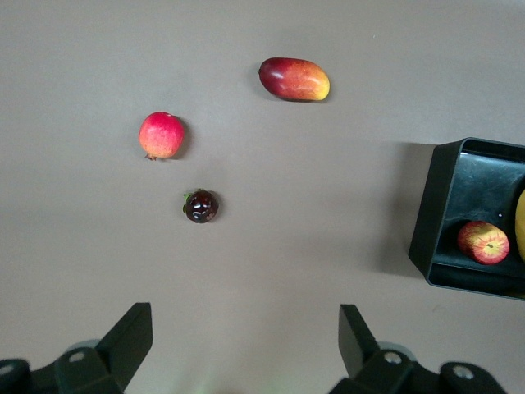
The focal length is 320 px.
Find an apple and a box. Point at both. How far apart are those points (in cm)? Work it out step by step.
Apple: at (483, 242), depth ≈ 53.7 cm
Box: at (434, 213), depth ≈ 53.0 cm
Gap across the image ≈ 10.2 cm
Depth gap = 53.7 - 53.0 = 0.7 cm
Distance = sqrt(gap across the image^2 + depth gap^2) = sqrt(10.2^2 + 0.7^2) = 10.2 cm
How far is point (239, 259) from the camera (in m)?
0.63
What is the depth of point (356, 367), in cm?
12.0
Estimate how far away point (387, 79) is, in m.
0.56
